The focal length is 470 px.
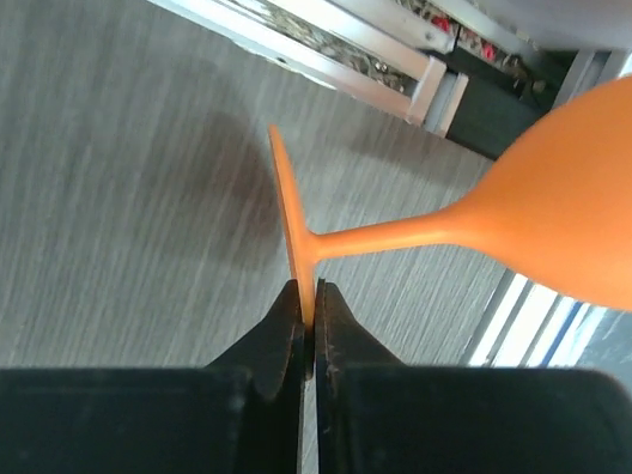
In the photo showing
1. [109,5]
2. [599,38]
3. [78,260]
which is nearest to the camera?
[109,5]

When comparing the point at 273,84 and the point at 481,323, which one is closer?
the point at 273,84

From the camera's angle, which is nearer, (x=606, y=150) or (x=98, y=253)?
(x=606, y=150)

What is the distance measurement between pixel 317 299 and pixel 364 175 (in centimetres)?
7.6

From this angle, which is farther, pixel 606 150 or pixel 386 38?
pixel 386 38

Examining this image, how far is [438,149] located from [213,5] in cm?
10.3

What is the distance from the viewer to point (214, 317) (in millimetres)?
183

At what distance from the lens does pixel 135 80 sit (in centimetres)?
14.2

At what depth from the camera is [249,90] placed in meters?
0.157

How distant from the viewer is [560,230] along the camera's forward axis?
0.450 feet

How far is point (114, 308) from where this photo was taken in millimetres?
166

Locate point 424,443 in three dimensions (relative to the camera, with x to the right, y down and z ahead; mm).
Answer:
(7, 14, 31)

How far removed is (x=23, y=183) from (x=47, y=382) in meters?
0.129

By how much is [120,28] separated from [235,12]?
0.151 feet

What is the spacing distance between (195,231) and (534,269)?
11.4 centimetres

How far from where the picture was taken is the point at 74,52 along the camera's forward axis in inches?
5.25

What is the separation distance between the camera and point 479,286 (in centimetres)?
23.7

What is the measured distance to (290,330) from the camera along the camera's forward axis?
100 mm

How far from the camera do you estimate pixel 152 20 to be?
13.8 centimetres

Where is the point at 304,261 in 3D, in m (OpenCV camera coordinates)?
(-0.003, 0.007, 0.136)

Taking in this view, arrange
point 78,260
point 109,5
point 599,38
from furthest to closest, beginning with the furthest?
point 599,38 > point 78,260 > point 109,5

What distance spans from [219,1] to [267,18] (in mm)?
18

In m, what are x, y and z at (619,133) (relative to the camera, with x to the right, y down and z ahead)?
(0.086, -0.029, 0.132)
